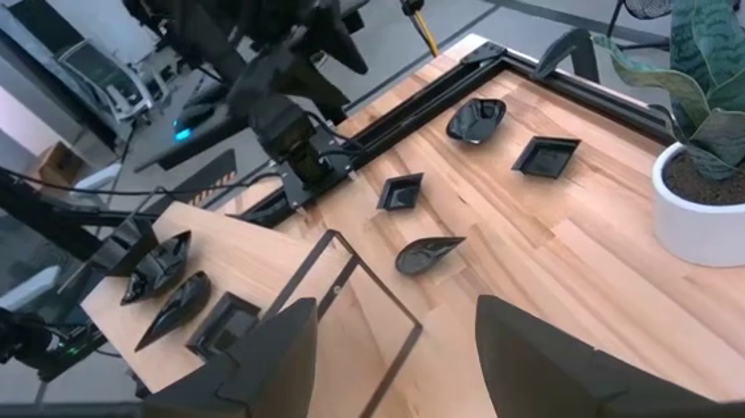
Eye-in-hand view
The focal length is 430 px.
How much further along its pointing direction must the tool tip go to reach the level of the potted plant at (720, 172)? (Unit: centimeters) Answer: It's 23 centimeters.
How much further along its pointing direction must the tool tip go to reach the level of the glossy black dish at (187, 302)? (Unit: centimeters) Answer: It's 28 centimeters.
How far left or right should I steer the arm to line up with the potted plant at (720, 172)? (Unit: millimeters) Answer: Just about 269 millimeters right.
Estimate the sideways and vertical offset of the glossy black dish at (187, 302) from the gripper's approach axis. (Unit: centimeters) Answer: It's 18 centimeters left and 15 centimeters down.
